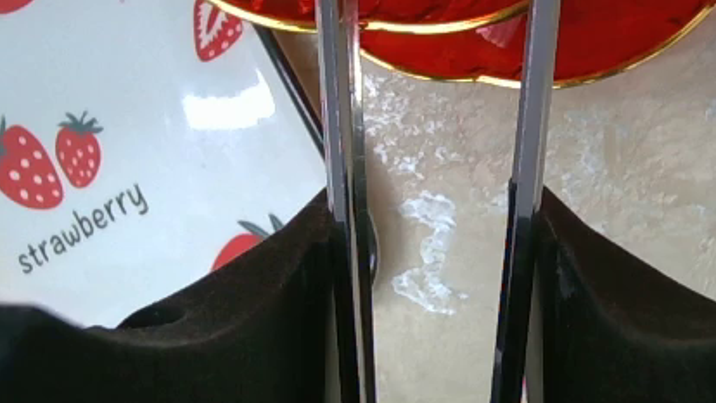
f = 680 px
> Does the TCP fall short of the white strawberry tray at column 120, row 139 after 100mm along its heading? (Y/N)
Y
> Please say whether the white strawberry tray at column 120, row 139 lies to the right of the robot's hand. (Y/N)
N
